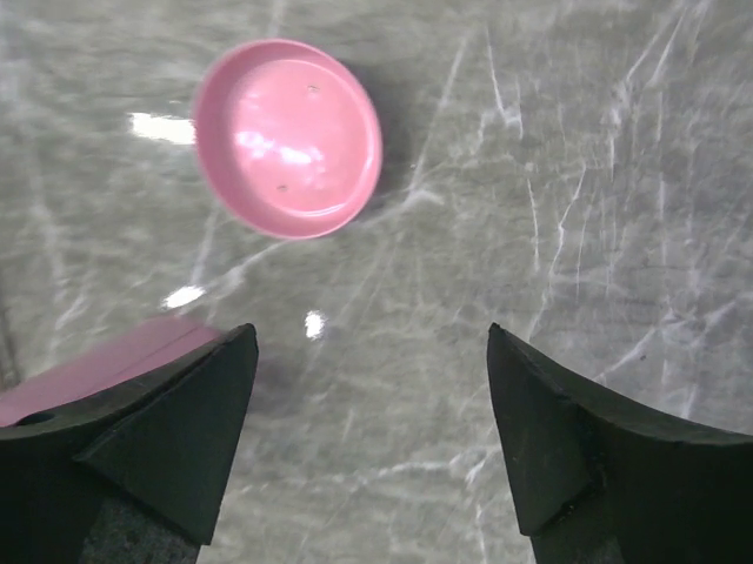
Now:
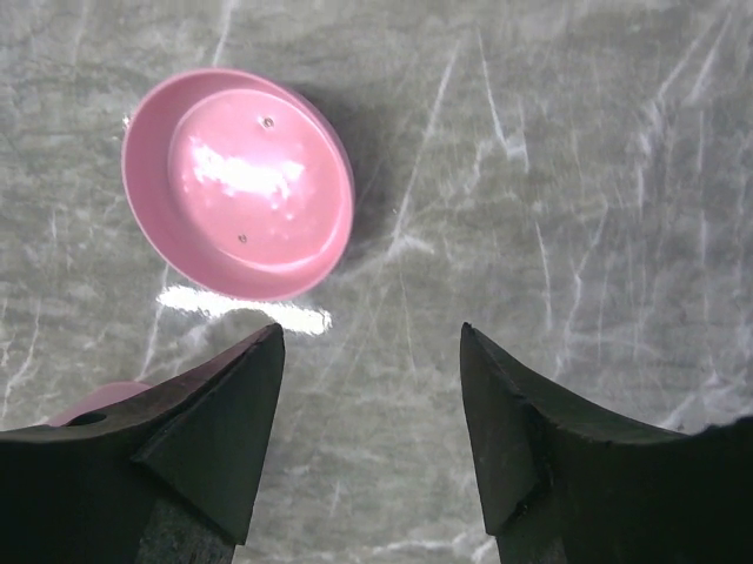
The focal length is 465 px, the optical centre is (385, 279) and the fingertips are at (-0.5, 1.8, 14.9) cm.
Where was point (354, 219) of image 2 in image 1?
[379, 174]
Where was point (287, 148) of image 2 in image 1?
[326, 112]
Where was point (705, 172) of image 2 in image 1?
[663, 141]
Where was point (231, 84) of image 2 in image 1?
[285, 53]
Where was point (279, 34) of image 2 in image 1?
[322, 19]
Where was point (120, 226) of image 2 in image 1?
[174, 176]
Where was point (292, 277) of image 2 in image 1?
[322, 222]
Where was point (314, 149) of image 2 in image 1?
[349, 114]
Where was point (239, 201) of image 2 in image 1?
[281, 156]
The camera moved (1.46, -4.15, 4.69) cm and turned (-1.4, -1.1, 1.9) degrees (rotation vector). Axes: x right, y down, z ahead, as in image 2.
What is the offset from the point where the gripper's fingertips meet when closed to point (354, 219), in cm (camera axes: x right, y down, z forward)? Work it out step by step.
Same point in image 1: (379, 174)
Lens distortion: small
With the camera's turn undone = (379, 174) rotated by (1.4, 1.1, -1.9) degrees = (384, 162)
Shift in y = 162 - 219 = -57 px
Pixels from centre = 162 - 279 = -117 px
Depth = (focal length * move down - pixels from centre * move ahead) / shift = (465 * (-4.15) - (-117) * 4.69) / (-57) = (-1929.75 - (-548.73)) / (-57) = -1381.02 / (-57) = 24.2 cm
Right of the camera = (x - centre x) * depth / focal length = (354 - 385) * 24.2 / 465 = -1.6 cm
Down from the camera = (y - centre y) * depth / focal length = (219 - 279) * 24.2 / 465 = -3.1 cm
Offset = (right, down, depth) - fingertips = (-1.6, -3.1, 24.2) - (-0.5, 1.8, 14.9) = (-1.1, -4.9, 9.3) cm
Is that point where the fingertips would close? no
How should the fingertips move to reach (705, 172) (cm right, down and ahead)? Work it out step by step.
Same point in image 1: (663, 141)
Lens distortion: small
With the camera's turn undone = (663, 141) rotated by (1.4, 1.1, -1.9) degrees = (672, 117)
Shift in y = 117 - 172 = -55 px
Pixels from centre = 117 - 279 = -162 px
Depth = (focal length * move down - pixels from centre * move ahead) / shift = (465 * (-4.15) - (-162) * 4.69) / (-55) = (-1929.75 - (-759.78)) / (-55) = -1169.97 / (-55) = 21.3 cm
Right of the camera ≈ 14.9 cm
Down from the camera ≈ -5.0 cm
Offset = (right, down, depth) - fingertips = (14.9, -5.0, 21.3) - (-0.5, 1.8, 14.9) = (15.4, -6.8, 6.4) cm
Is that point where the fingertips would close? no
